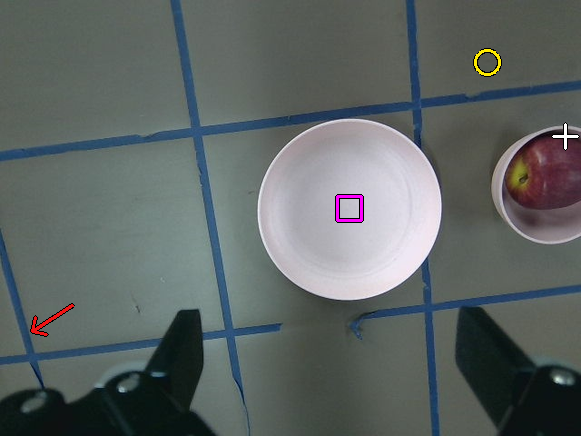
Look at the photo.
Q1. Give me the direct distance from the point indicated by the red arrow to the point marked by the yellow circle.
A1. Approximately 60.2 centimetres.

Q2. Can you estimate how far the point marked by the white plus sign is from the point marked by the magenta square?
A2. Approximately 23.1 centimetres.

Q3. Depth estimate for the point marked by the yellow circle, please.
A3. Approximately 45.6 centimetres.

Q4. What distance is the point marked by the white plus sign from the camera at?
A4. Approximately 43.2 centimetres.

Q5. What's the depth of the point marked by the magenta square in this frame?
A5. Approximately 47.9 centimetres.

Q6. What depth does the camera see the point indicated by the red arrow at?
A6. Approximately 50.1 centimetres.

